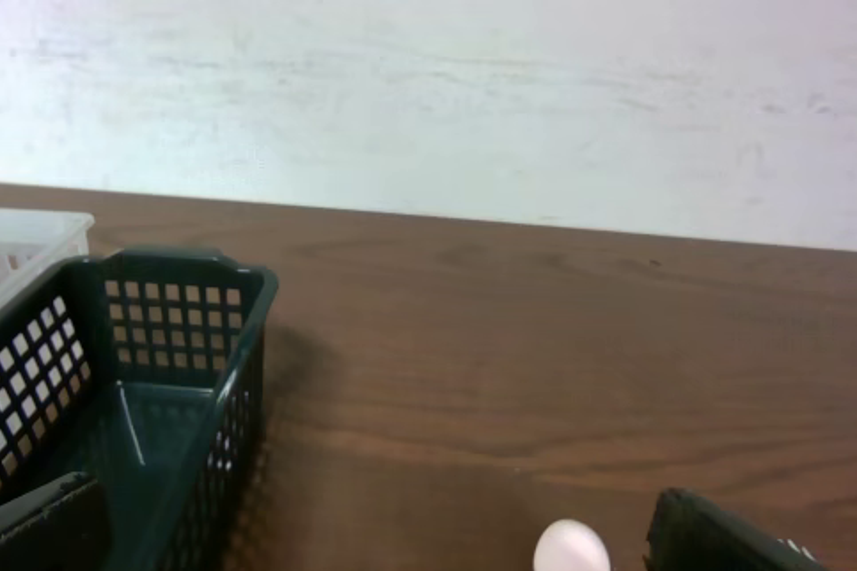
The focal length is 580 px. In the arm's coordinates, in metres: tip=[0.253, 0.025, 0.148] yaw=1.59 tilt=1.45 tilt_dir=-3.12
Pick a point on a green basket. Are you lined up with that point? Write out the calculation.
Green basket: at (78, 442)
Spot straight below the gripper: below the image
Error right in the image ≈ -0.168 m
Error up in the image ≈ 0.170 m
Image right, in the arm's axes = (cos(yaw), sin(yaw)) = (cos(1.59), sin(1.59)) = (-0.019, 1.000)
Image up, in the arm's axes = (-sin(yaw), cos(yaw)) = (-1.000, -0.019)
Move = error right × image right + error up × image up = -0.168 × (-0.019, 1.000) + 0.170 × (-1.000, -0.019) = (-0.167, -0.171) m
Goal = tip + move = (0.253, 0.025) + (-0.167, -0.171) = (0.086, -0.146) m
Length of the move = √((-0.167)² + (-0.171)²) = 0.239 m
Lined up (within 0.02 m)? 0.239 ≥ 0.02, so no
